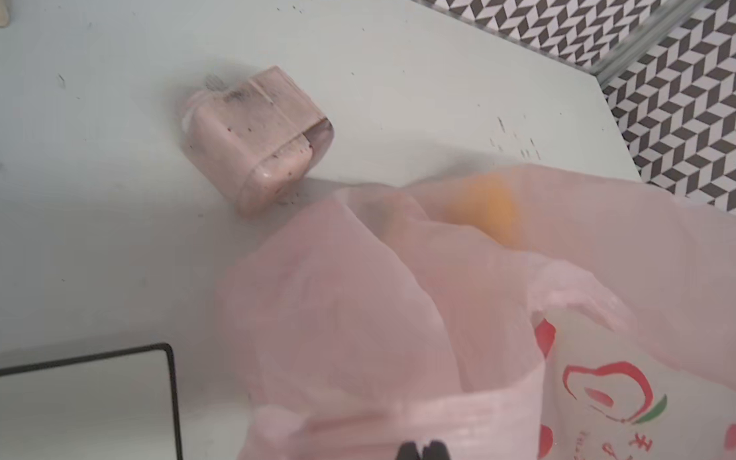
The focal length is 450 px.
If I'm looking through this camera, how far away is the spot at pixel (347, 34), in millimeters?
Approx. 464 millimeters
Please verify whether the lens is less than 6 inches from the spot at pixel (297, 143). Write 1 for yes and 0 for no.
0
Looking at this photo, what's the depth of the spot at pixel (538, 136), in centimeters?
Approx. 57.5 centimeters
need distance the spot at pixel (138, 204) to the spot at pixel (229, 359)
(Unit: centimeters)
Approx. 10.9 centimeters
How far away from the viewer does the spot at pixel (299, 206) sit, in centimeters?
Approx. 35.2 centimeters
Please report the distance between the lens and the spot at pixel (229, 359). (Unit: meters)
Approx. 0.283 meters
